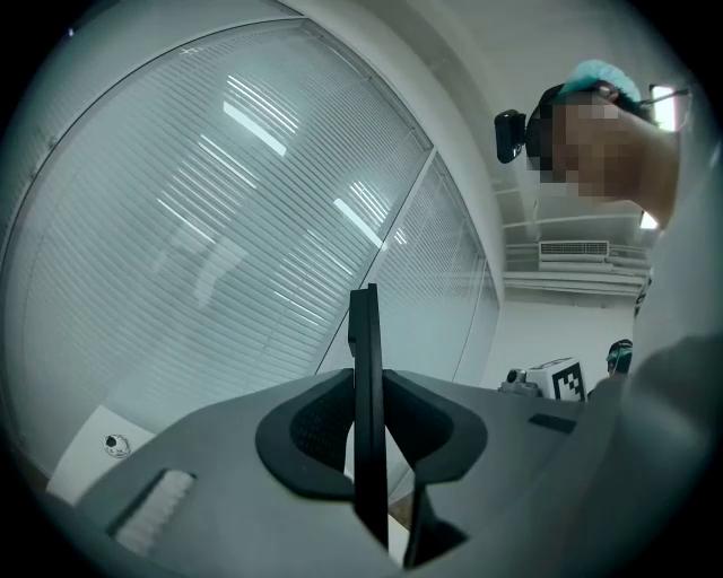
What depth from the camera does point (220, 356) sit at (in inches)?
12.39

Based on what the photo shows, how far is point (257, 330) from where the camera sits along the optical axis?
1.213 feet

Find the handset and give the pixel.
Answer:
[364, 373]

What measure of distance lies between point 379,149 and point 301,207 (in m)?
0.44

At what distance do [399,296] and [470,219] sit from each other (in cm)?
93.4

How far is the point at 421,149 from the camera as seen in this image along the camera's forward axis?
756 mm

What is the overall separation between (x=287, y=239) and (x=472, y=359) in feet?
5.27

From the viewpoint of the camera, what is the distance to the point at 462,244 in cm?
102.3

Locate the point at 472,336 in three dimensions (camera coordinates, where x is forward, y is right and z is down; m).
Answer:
(1.192, 0.875, 0.389)

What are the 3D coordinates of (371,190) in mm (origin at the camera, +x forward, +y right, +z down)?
(559, 31, -351)

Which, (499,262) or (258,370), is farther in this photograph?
(499,262)

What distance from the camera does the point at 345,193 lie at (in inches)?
19.53

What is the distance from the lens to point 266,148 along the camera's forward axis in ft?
1.09

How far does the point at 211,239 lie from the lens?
292mm

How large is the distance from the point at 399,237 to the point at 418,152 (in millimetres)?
543

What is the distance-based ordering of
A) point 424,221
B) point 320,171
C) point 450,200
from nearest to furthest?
point 320,171 < point 424,221 < point 450,200

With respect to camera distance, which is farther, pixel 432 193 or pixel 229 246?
pixel 432 193

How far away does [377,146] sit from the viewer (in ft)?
1.86
